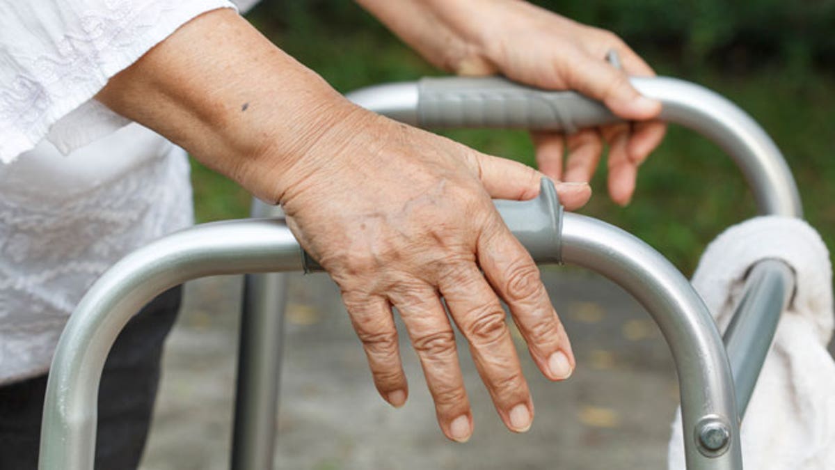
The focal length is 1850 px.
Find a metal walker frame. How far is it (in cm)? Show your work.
Pixel: (542, 236)
Edges: (62, 335), (799, 212)
Apparent size = sqrt((799 - 62)^2 + (335 - 212)^2) = 747 px
Physical size ≈ 39.8 cm
Depth = focal length * physical size / apparent size = 1850 * 39.8 / 747 = 98.6 cm
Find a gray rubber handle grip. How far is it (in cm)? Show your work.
Pixel: (522, 225)
Edges: (304, 261), (562, 218)
Apparent size = sqrt((562 - 304)^2 + (261 - 218)^2) = 262 px
Physical size ≈ 14.0 cm
Depth = focal length * physical size / apparent size = 1850 * 14.0 / 262 = 98.9 cm
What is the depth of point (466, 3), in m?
1.397
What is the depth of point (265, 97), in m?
0.988
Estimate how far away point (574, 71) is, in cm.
133.1
